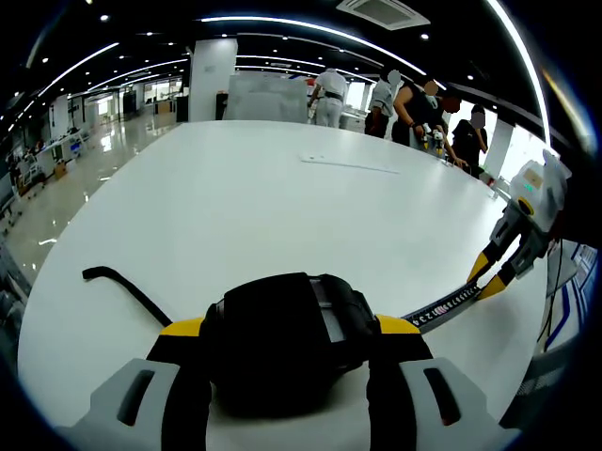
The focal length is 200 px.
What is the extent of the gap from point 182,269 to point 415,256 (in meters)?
0.28

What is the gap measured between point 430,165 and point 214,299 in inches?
42.38

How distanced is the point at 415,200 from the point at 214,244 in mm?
404

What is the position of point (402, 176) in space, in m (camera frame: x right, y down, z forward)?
(0.309, -0.162, 0.513)

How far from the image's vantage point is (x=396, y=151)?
2.769 feet

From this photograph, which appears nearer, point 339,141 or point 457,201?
point 457,201

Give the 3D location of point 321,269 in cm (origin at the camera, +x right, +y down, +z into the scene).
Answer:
(2.4, 3.8, 19.6)

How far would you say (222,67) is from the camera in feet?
9.71

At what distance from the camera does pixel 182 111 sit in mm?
3478

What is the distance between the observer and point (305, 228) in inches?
9.56

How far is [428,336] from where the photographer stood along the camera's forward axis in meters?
0.14

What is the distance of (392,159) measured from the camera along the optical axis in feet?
2.21

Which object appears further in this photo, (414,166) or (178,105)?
(178,105)

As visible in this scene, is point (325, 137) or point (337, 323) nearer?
point (337, 323)

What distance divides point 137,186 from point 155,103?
17.988ft

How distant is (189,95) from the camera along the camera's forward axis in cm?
309.0

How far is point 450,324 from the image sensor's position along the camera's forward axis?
15.0 cm

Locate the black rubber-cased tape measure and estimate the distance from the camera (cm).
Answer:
[283, 338], 6.2 cm
